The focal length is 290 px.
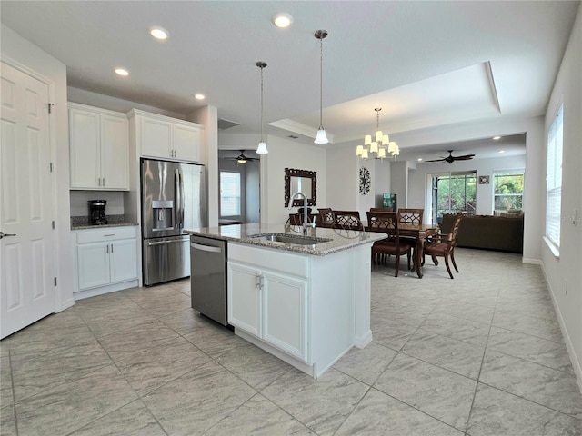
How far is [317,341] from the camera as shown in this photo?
185 cm

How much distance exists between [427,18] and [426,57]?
66cm

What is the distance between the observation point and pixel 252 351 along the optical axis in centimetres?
220

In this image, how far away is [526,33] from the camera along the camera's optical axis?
97.0 inches

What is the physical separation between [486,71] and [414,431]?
13.4 feet

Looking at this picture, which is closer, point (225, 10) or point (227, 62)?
point (225, 10)

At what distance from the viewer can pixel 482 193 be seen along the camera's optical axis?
32.9ft

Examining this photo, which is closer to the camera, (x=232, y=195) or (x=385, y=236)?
(x=385, y=236)

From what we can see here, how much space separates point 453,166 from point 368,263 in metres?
10.0

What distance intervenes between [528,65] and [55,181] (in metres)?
5.05

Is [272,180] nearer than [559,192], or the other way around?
[559,192]

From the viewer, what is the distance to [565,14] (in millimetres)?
2203

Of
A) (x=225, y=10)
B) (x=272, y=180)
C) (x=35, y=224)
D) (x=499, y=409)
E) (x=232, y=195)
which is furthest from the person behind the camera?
(x=232, y=195)

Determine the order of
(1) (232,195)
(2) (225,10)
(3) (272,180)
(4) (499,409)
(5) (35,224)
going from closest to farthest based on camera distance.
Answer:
(4) (499,409), (2) (225,10), (5) (35,224), (3) (272,180), (1) (232,195)

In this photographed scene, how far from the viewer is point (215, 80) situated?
11.3ft

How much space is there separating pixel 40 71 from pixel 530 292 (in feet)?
19.1

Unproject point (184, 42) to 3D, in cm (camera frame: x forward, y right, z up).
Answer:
(262, -96, 159)

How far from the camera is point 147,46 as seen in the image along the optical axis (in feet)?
8.82

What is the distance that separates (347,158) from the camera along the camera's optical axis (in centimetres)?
746

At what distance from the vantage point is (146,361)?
2051 mm

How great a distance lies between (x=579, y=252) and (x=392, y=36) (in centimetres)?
216

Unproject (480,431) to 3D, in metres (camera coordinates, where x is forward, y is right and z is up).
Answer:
(1.40, 0.92, -1.04)

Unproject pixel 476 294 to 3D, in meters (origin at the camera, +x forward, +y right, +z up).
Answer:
(3.47, 2.22, -0.92)
